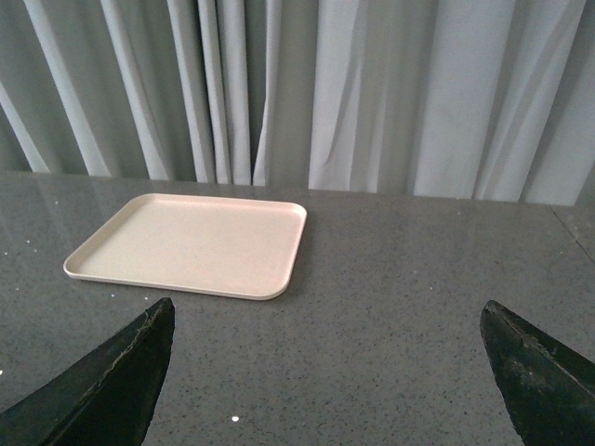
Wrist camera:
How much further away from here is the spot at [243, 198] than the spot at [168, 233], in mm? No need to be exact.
The gap is 99 mm.
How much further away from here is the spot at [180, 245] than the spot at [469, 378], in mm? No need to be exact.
The gap is 186 mm.
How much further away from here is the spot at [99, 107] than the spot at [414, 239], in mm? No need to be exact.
The gap is 133 mm.
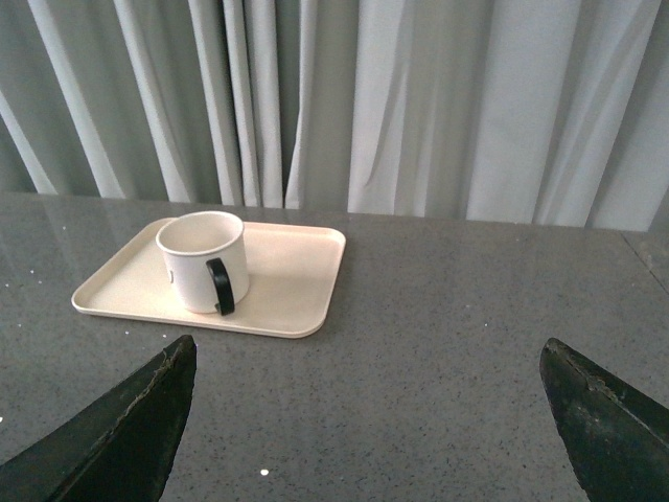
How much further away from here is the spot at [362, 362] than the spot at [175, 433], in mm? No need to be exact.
The gap is 324 mm.
